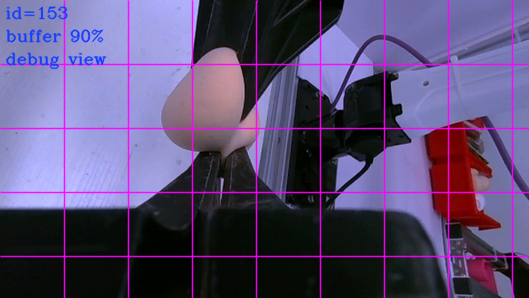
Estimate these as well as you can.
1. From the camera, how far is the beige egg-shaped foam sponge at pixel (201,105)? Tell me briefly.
11.2 centimeters from the camera.
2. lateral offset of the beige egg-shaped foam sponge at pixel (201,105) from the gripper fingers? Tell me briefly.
0.7 centimeters to the left, more or less.
